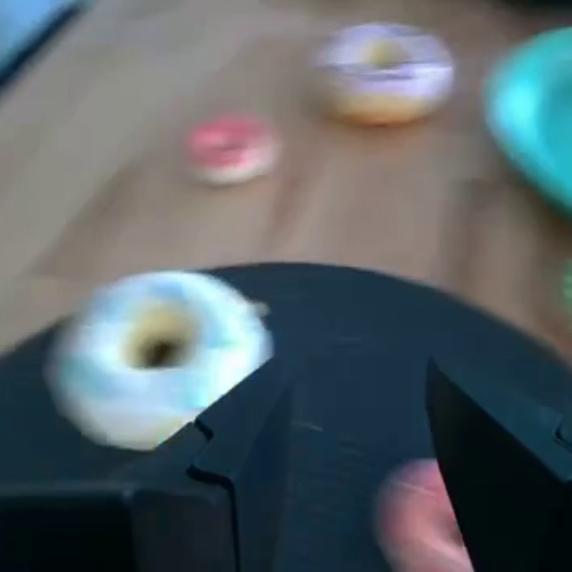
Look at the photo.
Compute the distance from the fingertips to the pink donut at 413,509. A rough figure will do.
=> approximately 86 mm
